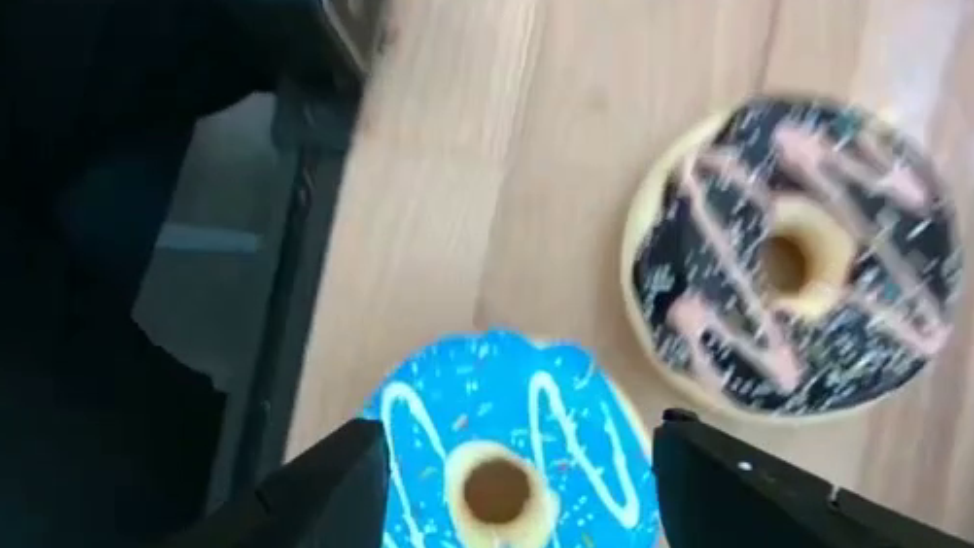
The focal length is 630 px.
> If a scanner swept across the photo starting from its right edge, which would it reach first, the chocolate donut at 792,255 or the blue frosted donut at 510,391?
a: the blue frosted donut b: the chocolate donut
b
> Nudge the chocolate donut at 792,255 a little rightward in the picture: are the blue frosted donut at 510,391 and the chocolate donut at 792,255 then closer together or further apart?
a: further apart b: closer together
a
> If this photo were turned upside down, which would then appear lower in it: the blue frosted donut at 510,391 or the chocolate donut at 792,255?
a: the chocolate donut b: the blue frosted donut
a
